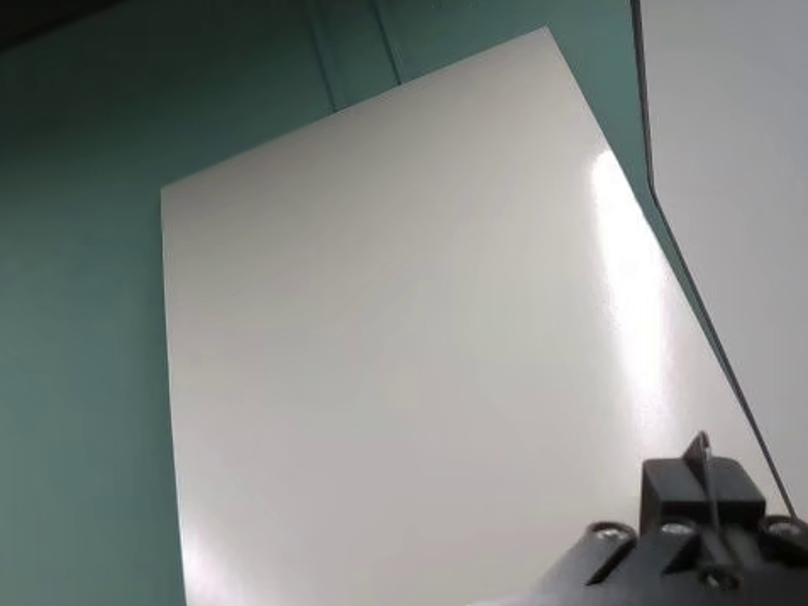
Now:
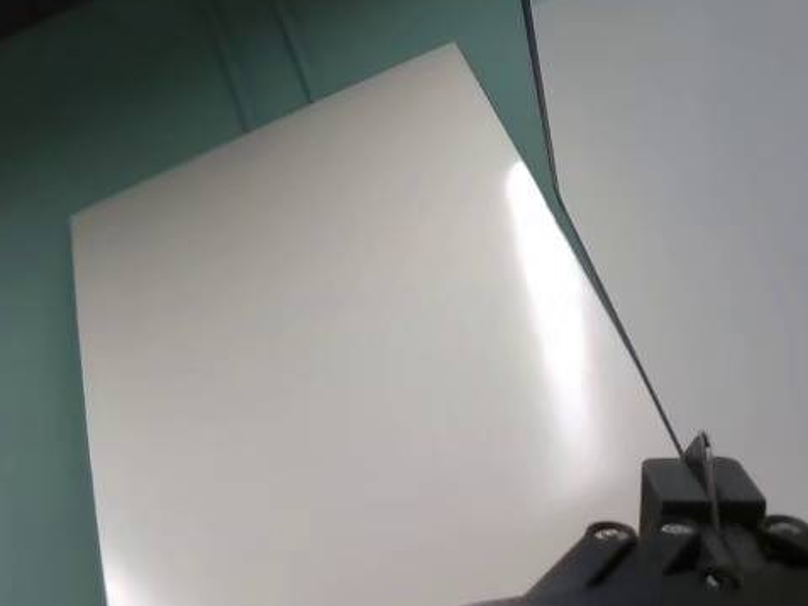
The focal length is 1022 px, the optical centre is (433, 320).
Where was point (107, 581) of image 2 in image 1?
[184, 549]
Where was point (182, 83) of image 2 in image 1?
[274, 62]
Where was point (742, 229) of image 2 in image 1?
out of view
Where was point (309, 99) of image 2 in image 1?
[398, 80]
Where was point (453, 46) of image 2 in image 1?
[545, 31]
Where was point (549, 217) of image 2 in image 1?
[636, 209]
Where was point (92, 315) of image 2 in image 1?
[178, 287]
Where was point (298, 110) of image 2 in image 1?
[387, 92]
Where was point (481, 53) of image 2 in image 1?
[574, 39]
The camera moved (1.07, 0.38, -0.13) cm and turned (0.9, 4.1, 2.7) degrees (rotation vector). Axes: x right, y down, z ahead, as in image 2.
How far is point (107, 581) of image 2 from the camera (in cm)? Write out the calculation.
Same point in image 1: (184, 549)
Lens distortion: small
Without the rotation = (184, 549) rotated by (-0.9, -4.1, -2.7) degrees = (116, 584)
Shift in x = 116 - 107 = 9 px, too small to triangulate
Depth by eye ~ 165.3 cm
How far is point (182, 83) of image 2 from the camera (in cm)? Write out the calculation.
Same point in image 1: (274, 62)
Lens distortion: small
Without the rotation = (274, 62) rotated by (-0.9, -4.1, -2.7) degrees = (187, 85)
Shift in x = 187 - 182 = 5 px, too small to triangulate
Depth by eye ~ 222.5 cm
